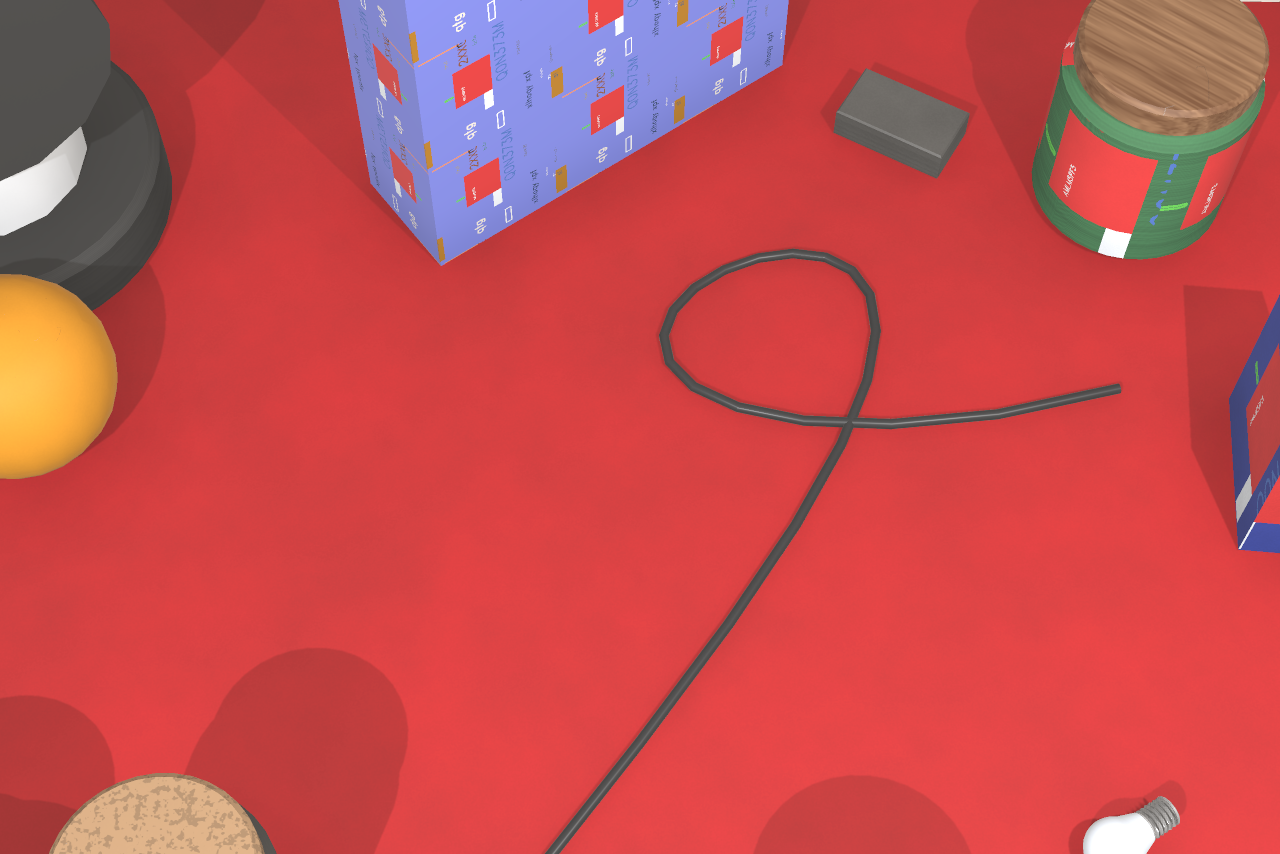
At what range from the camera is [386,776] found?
746 mm

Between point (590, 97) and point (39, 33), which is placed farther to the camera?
point (590, 97)

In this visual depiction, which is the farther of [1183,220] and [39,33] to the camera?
[1183,220]

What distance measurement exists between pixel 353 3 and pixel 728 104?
0.657 feet

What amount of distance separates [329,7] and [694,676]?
0.367 meters

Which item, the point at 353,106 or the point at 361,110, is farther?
the point at 353,106

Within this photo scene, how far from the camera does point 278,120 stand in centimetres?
89.9

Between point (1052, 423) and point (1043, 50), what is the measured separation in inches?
7.67

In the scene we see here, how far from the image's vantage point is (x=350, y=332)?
843mm

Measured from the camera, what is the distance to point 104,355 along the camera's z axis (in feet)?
2.562

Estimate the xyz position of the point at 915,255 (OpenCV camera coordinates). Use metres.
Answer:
(0.116, -0.072, 0.864)

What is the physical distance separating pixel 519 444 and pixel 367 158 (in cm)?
14.5

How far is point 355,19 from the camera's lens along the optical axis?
2.551ft

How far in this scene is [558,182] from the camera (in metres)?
0.869

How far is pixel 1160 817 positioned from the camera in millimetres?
724

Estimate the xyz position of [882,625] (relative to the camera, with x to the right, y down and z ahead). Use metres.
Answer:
(0.092, 0.075, 0.778)

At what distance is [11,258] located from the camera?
32.23 inches

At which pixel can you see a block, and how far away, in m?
[901, 123], 0.880 m
